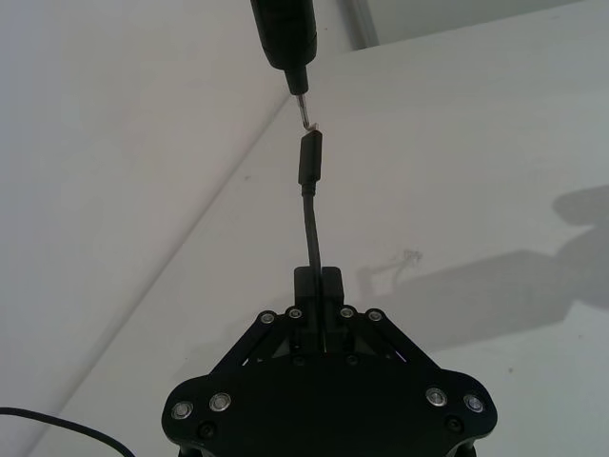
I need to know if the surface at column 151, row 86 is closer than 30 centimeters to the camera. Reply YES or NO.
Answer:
NO
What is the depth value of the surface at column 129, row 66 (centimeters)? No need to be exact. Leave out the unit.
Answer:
46
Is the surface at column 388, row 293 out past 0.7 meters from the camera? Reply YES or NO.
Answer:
NO
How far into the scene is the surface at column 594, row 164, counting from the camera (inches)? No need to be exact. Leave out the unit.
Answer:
14
